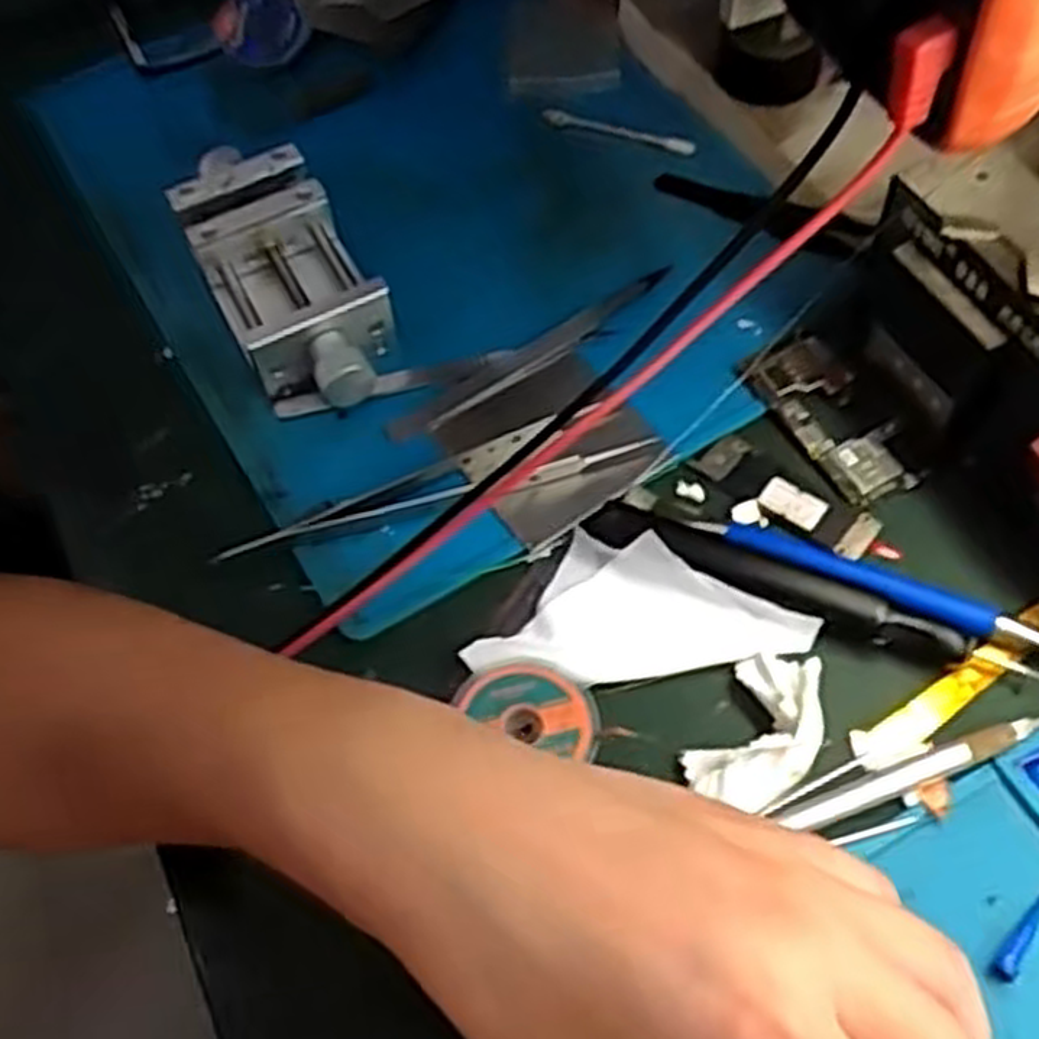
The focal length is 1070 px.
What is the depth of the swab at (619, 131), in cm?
48.4
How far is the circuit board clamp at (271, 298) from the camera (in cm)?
42.3
